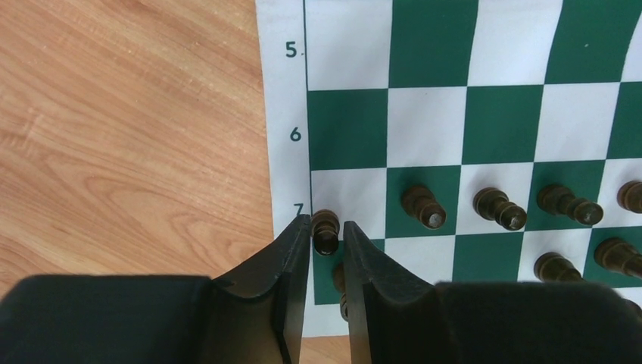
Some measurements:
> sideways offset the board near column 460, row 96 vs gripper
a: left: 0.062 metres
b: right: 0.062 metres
b
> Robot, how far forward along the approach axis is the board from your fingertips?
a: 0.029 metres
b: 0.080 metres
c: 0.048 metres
c
